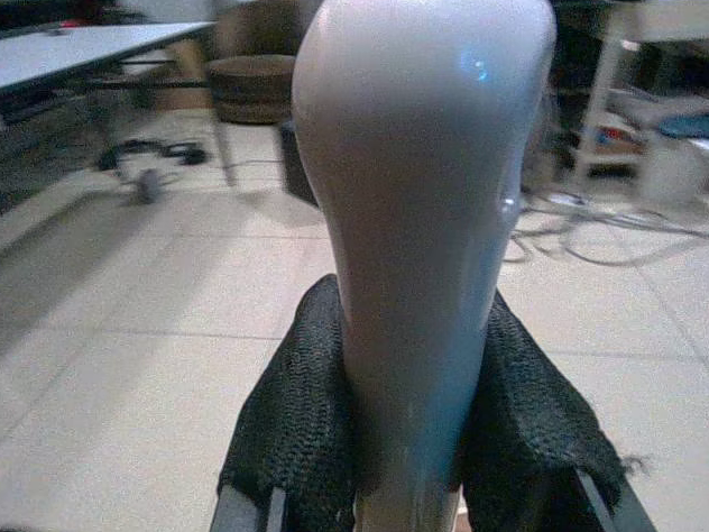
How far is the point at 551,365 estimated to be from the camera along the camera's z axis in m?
0.070

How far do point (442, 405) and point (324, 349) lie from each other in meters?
0.019

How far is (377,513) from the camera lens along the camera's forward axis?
0.240 ft

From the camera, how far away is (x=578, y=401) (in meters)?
0.065

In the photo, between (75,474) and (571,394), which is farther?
(75,474)

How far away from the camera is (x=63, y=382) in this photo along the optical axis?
1.045 metres

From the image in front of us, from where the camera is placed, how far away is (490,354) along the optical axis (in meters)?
0.069

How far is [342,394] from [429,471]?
0.059 ft

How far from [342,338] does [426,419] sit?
0.016 m

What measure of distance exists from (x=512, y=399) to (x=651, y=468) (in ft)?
3.223

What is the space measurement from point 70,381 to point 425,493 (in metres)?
1.202

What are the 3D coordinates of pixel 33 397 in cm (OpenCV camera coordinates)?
(-71.1, 29.2, 101.3)

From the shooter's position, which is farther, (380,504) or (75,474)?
(75,474)

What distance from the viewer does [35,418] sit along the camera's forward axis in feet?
3.177

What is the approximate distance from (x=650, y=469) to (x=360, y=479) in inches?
38.76

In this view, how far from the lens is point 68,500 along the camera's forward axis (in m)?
0.829

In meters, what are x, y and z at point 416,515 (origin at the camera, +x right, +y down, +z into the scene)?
(0.010, 0.041, 0.074)

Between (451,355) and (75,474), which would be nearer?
(451,355)

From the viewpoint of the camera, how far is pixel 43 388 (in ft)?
3.389

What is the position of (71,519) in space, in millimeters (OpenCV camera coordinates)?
(-496, 443, 803)

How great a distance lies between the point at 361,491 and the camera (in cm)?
7.0
